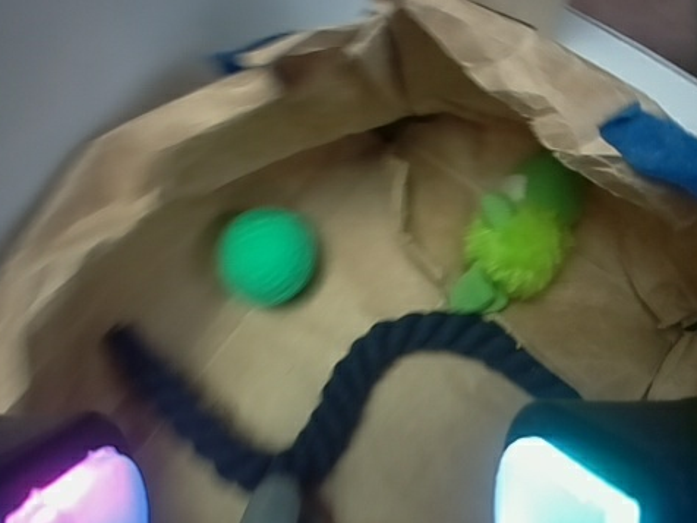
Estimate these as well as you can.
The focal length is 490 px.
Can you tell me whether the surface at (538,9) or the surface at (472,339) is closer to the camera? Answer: The surface at (472,339)
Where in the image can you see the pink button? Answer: There isn't a pink button in this view.
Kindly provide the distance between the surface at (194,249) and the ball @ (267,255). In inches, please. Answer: 1.4 in
